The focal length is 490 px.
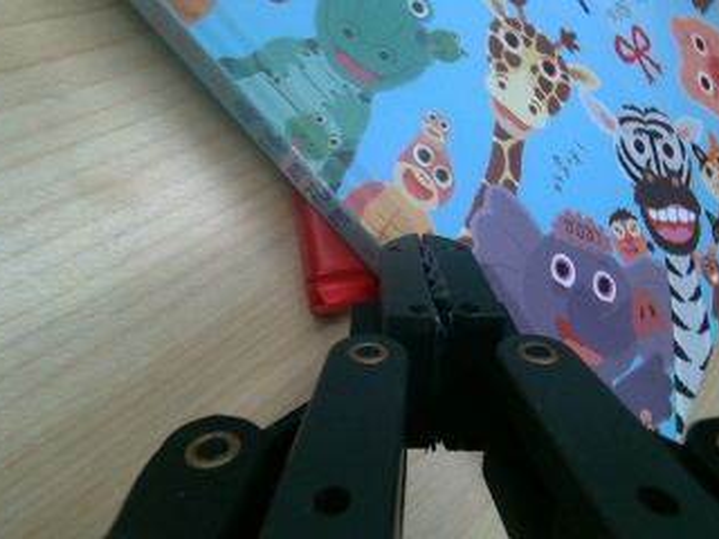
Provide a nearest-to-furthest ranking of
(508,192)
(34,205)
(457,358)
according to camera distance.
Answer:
(457,358)
(34,205)
(508,192)

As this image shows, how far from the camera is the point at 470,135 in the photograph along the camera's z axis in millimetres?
123

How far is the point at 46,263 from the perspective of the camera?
98 mm

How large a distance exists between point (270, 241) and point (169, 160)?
0.096 feet

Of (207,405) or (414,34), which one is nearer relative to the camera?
(207,405)

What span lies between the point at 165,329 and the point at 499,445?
2.79 inches

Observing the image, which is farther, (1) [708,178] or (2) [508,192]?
(1) [708,178]

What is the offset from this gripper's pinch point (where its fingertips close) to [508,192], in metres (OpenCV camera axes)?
(0.025, -0.022, 0.012)

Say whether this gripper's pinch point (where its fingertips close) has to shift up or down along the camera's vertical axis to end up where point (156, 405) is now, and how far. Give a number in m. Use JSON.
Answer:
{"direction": "down", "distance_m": 0.026}

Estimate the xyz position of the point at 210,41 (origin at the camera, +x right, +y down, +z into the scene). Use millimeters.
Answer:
(-30, -45, 97)

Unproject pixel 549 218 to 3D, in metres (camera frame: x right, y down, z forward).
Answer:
(0.050, -0.013, 0.127)

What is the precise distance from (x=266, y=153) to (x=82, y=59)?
0.146ft

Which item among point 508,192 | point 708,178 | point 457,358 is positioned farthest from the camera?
point 708,178

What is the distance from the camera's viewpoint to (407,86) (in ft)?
0.385

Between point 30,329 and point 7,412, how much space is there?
0.050 feet

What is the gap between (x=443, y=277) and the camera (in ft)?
0.286

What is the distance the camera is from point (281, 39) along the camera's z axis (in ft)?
0.340

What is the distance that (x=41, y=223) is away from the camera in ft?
0.325

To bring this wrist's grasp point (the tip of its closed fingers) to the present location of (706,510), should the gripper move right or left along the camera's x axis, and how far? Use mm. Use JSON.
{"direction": "right", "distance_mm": 19}

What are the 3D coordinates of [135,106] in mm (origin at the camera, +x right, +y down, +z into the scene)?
(-51, -37, 112)

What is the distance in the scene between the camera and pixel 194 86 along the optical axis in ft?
0.392

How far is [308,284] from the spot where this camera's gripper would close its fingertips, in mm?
25

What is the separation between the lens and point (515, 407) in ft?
0.209

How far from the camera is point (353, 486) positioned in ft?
0.160

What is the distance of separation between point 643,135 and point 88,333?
0.175 meters
